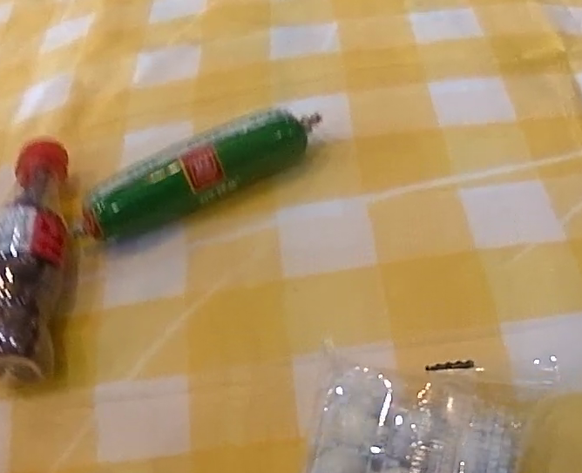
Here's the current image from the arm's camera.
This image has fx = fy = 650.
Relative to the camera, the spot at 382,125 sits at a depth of 25.0 centimetres.
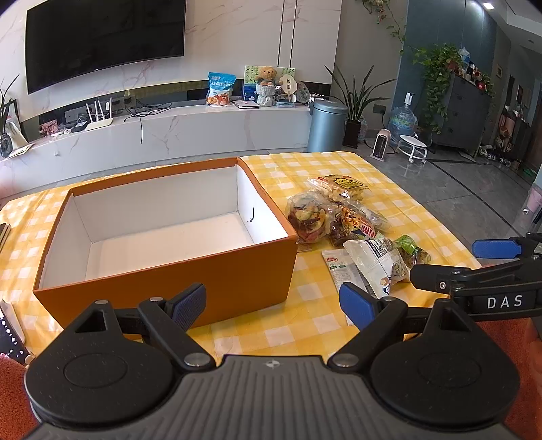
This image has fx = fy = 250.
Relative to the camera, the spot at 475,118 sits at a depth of 217.6 centimetres.
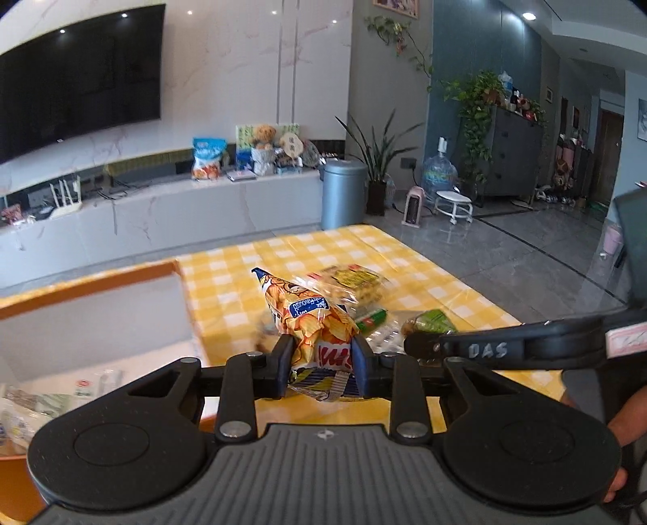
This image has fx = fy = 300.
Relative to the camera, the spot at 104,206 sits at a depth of 118.3 centimetres.
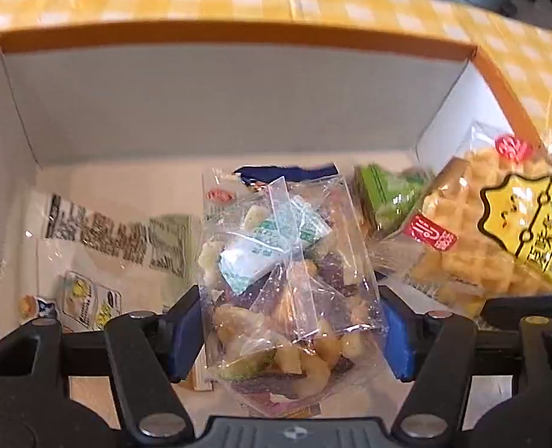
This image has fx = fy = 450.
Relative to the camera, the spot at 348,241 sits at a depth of 14.6 centimetres.
